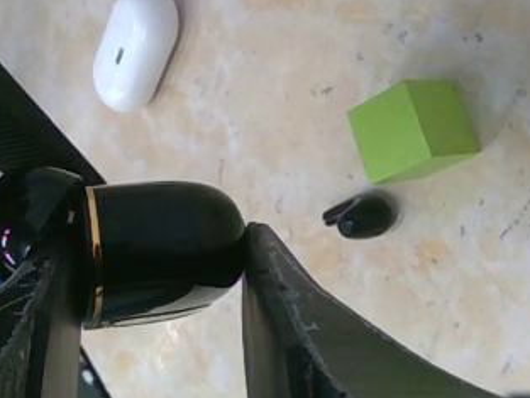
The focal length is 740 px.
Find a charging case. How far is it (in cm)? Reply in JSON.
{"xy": [141, 34], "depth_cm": 34.1}
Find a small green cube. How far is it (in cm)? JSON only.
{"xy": [414, 136], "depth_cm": 21.6}
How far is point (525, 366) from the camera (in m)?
0.216
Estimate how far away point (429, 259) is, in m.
0.242
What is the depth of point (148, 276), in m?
0.123
